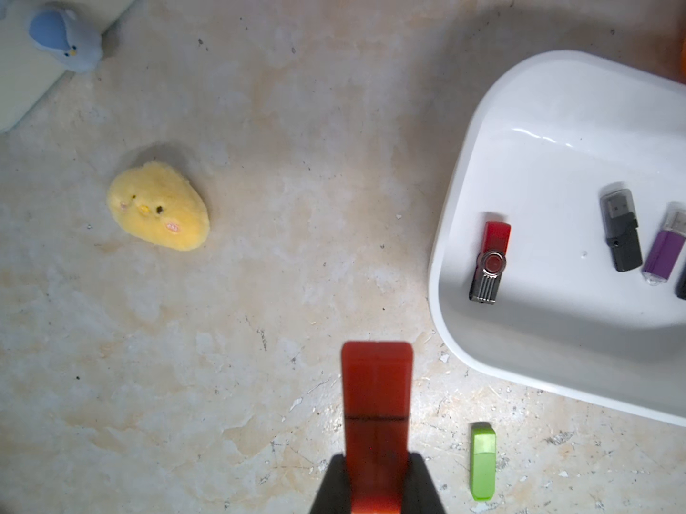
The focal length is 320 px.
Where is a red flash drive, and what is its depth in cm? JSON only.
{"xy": [375, 362], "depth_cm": 7.1}
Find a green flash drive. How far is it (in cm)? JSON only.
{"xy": [483, 451], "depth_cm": 25.6}
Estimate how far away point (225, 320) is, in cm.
24.3
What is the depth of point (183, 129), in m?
0.223
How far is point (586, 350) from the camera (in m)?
0.251
